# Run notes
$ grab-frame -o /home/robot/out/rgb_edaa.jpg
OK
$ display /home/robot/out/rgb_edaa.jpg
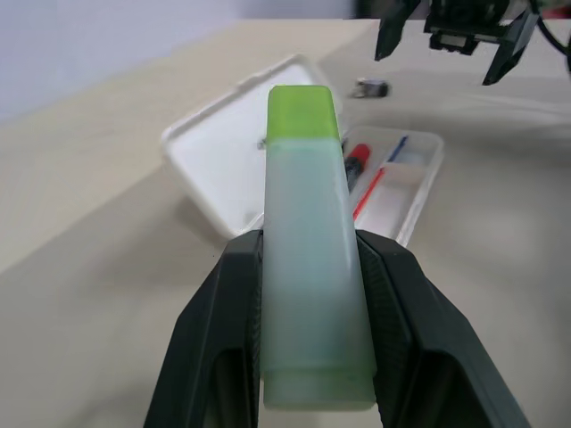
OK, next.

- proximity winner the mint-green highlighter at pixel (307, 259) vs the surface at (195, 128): The mint-green highlighter at pixel (307, 259)
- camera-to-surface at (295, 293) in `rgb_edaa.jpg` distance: 8 cm
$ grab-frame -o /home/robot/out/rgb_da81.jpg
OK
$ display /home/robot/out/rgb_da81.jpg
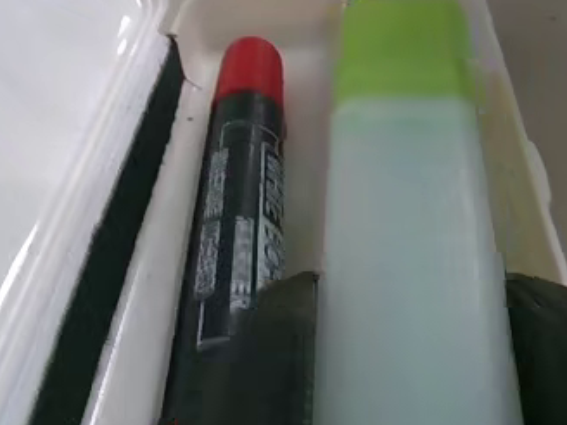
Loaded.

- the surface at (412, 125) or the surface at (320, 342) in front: The surface at (320, 342)
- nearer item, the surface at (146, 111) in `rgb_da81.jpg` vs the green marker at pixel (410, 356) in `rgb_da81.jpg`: The green marker at pixel (410, 356) in `rgb_da81.jpg`
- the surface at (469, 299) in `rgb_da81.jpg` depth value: 9 cm
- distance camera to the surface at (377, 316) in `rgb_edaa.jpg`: 7 cm
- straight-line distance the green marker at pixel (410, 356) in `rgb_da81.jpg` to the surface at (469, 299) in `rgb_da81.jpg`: 1 cm
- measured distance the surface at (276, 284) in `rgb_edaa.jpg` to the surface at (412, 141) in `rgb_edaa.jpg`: 29 cm
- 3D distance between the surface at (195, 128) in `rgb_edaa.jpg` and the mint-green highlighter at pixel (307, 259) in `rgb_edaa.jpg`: 18 cm
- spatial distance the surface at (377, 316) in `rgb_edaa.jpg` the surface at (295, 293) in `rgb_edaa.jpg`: 2 cm
